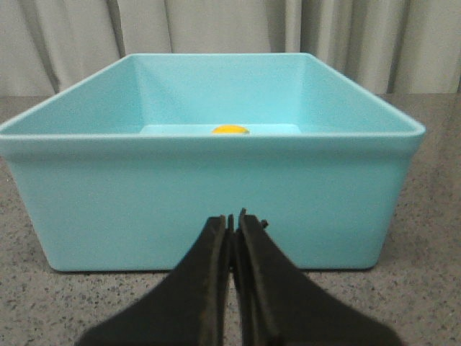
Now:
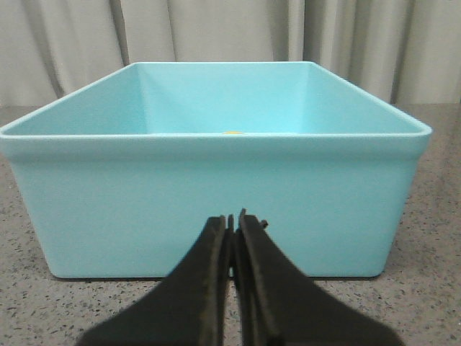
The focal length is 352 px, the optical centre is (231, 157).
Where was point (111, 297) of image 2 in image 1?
[109, 289]
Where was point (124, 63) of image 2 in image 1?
[119, 53]
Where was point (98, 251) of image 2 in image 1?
[96, 245]
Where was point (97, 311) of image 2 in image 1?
[96, 303]
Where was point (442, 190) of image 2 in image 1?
[436, 182]
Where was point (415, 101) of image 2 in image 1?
[413, 91]
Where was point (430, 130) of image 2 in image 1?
[424, 129]
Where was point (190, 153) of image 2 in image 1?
[186, 149]
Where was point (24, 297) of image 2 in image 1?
[24, 290]
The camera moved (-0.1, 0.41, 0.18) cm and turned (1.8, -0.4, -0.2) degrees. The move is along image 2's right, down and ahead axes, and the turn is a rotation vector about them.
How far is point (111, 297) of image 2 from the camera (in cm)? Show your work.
Same point in image 1: (109, 289)
Lens distortion: small
With the camera's turn undone = (109, 289) rotated by (-1.8, 0.4, 0.2) degrees = (110, 301)
Parallax in y = 301 - 297 = 4 px, too small to triangulate
Depth ≈ 21.8 cm
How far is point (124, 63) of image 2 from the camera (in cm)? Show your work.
Same point in image 1: (119, 53)
Lens distortion: small
With the camera's turn undone = (119, 53) rotated by (-1.8, 0.4, 0.2) degrees = (123, 65)
Parallax in y = 65 - 63 = 2 px, too small to triangulate
Depth ≈ 65.9 cm
